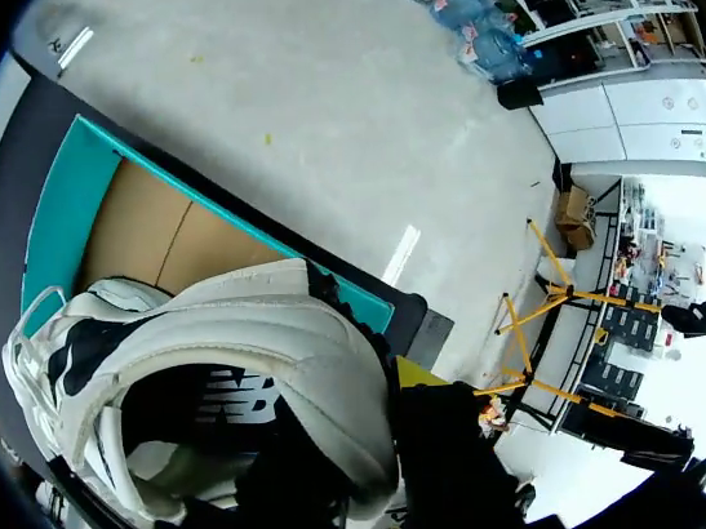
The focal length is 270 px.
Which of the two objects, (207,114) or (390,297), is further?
(207,114)

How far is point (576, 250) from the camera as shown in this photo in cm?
222.0

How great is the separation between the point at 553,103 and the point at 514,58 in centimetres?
72.1

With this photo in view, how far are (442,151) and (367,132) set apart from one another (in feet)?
1.597

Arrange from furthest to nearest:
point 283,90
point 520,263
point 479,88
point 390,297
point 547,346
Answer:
point 547,346 > point 520,263 > point 479,88 > point 283,90 > point 390,297

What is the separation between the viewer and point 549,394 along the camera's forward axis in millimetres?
1779

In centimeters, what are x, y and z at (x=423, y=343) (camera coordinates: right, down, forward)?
(14.5, 16.5, 53.1)

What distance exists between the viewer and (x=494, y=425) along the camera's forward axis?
1.442 m

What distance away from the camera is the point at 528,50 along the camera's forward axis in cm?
116.0

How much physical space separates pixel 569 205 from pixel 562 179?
377 mm

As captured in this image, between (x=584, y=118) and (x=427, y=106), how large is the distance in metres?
1.526

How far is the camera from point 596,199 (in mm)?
1956

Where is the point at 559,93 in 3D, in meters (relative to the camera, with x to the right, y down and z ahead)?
(1.638, -1.400, 1.383)

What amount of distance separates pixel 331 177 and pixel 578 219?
2.311m

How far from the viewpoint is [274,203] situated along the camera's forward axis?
3.594 feet

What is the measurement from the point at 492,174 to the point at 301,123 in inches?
51.10

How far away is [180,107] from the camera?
0.840m

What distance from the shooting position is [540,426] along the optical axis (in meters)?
1.661

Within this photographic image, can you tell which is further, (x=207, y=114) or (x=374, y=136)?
(x=374, y=136)

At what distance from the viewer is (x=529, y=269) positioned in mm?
1949

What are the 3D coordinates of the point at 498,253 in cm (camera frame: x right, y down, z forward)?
(103.0, -7.5, 172.5)

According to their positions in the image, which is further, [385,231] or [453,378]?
[453,378]

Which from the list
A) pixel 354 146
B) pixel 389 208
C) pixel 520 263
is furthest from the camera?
pixel 520 263
